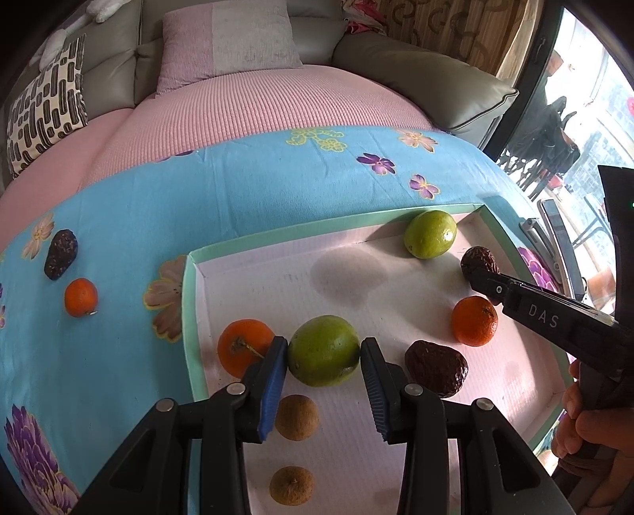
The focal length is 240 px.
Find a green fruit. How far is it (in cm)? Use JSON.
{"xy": [324, 349], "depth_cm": 10.3}
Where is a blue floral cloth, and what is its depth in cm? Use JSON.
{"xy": [232, 193], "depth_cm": 21.5}
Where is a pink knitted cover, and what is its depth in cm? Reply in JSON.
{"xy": [234, 106], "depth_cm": 32.1}
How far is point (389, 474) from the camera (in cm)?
11.6
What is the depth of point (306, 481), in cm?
9.7
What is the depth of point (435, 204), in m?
0.246
